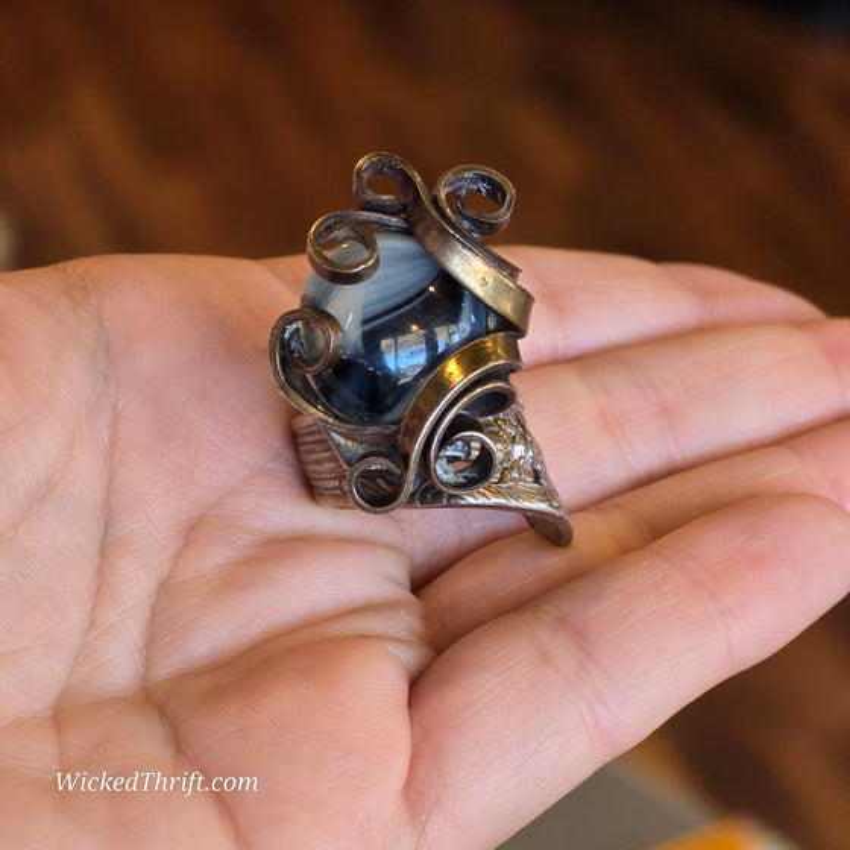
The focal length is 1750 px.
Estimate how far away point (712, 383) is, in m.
0.193
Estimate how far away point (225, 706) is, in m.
0.150
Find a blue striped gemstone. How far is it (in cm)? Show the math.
Location: (392, 328)
Endpoints: (339, 415), (434, 263)
Size in the image = sqrt((434 - 339)^2 + (415 - 263)^2) = 179 px
Real size ≈ 1.7 cm
Depth = focal length * real size / size in the image = 1750 * 1.7 / 179 = 16.6 cm
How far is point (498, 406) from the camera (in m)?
0.168
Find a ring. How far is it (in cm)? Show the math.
Location: (415, 354)
Endpoints: (384, 154), (436, 506)
Size in the image = sqrt((436 - 384)^2 + (506 - 154)^2) = 356 px
Real size ≈ 3.3 cm
Depth = focal length * real size / size in the image = 1750 * 3.3 / 356 = 16.2 cm
